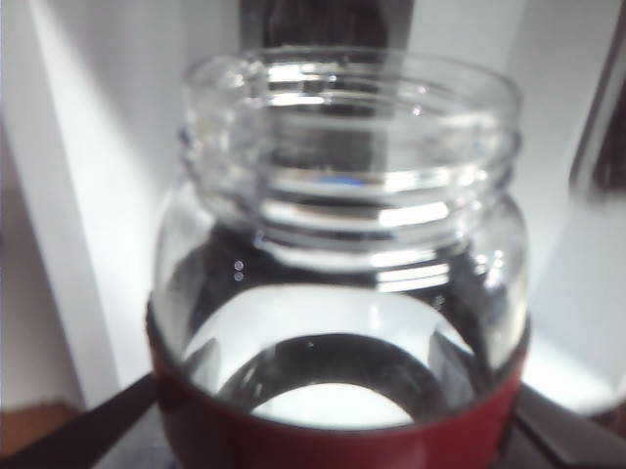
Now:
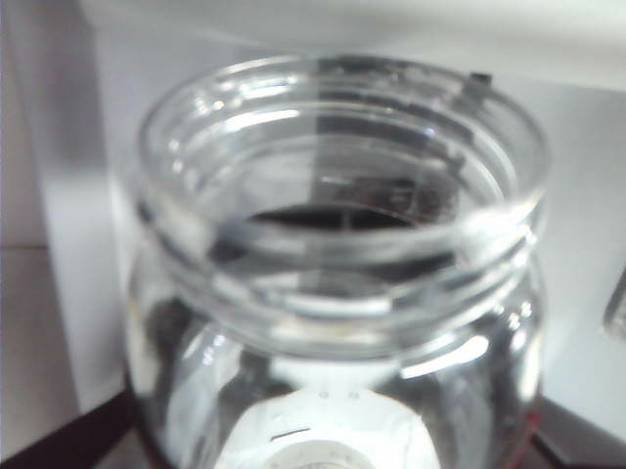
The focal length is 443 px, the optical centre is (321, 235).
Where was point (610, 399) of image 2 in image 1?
[607, 299]
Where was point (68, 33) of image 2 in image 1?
out of view
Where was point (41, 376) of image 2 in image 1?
[53, 306]
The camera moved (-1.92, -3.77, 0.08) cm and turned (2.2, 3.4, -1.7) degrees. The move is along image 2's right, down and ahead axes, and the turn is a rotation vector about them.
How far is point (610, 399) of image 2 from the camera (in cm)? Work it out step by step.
Same point in image 1: (607, 299)
Lens distortion: small
With the camera's turn undone = (607, 299) rotated by (-2.2, -3.4, 1.7) degrees = (571, 322)
Parallax in y = 322 - 399 = -77 px
Pixels from centre = 322 - 235 = 87 px
Depth = (focal length * move down - pixels from centre * move ahead) / parallax = (443 * (-3.77) - 87 * 0.08) / (-77) = (-1670.11 - 6.96) / (-77) = -1677.07 / (-77) = 21.8 cm
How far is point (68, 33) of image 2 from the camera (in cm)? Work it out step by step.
Same point in image 1: out of view, so can't triangulate
Depth by eye ≈ 28.3 cm
